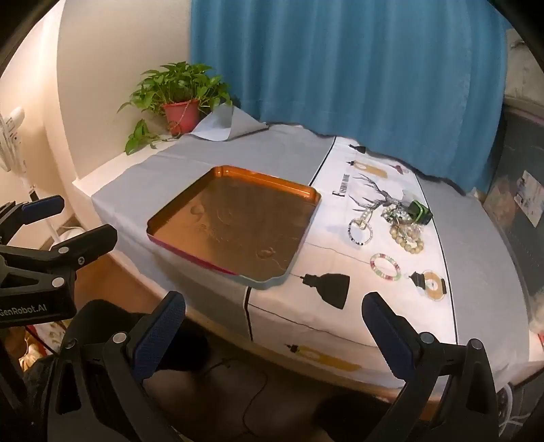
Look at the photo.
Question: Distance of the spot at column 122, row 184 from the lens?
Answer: 43.1 cm.

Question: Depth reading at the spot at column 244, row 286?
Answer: 25.9 cm.

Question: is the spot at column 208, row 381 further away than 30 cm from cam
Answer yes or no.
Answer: Yes.

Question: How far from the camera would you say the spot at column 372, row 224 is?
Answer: 36.6 cm.

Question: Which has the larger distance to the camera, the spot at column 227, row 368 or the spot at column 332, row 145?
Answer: The spot at column 332, row 145.

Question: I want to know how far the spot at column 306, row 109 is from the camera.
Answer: 69.6 cm.

